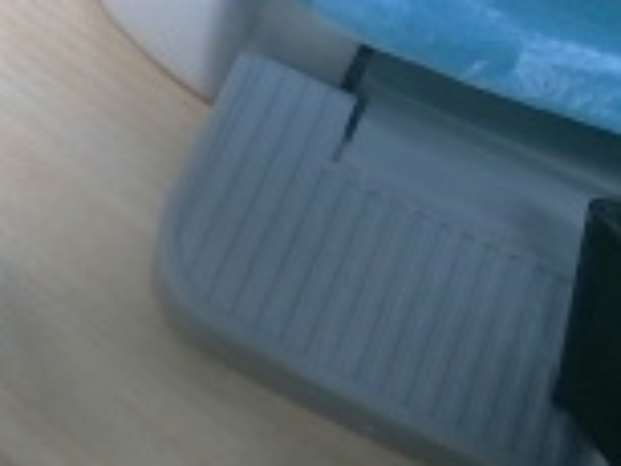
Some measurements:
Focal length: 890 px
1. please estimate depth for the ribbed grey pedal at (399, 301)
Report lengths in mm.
95 mm
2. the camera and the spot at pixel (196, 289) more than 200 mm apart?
no
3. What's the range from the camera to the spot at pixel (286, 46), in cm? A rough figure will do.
10 cm
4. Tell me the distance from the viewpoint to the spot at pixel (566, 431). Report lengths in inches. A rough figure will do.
4 in
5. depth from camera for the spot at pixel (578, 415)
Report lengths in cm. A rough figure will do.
9 cm
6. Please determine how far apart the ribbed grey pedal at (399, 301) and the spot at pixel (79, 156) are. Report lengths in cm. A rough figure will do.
5 cm
